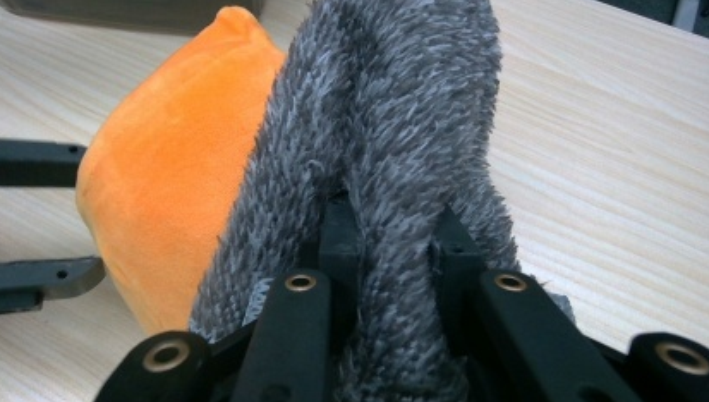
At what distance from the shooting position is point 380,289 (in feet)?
0.251

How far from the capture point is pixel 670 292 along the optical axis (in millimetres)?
212

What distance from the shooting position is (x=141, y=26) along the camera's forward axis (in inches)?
10.98

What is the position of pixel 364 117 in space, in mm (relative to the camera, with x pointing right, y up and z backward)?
(2, 20, -88)

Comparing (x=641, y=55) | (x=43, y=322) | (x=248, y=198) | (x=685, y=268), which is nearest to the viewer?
(x=248, y=198)

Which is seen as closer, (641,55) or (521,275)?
(521,275)

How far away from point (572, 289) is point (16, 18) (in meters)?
0.422

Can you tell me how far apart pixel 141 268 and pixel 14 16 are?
0.968ft

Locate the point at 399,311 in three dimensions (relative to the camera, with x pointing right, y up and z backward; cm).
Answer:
(0.9, -2.2, -7.5)

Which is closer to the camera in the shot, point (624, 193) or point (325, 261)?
point (325, 261)

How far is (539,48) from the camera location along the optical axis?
30.8 centimetres

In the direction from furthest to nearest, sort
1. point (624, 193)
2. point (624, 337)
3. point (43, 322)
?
point (624, 193) → point (624, 337) → point (43, 322)

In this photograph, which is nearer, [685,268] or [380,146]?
[380,146]

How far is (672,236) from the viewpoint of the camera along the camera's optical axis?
230 mm

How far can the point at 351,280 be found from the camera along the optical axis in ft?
0.248

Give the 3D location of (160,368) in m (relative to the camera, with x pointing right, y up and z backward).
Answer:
(-0.029, -0.025, -0.055)

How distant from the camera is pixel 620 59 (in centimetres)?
31.0

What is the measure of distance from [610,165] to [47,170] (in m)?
0.323

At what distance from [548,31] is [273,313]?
356 millimetres

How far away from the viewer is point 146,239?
0.365 ft

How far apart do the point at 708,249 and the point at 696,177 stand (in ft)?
0.183

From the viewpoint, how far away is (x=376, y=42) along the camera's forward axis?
3.55 inches
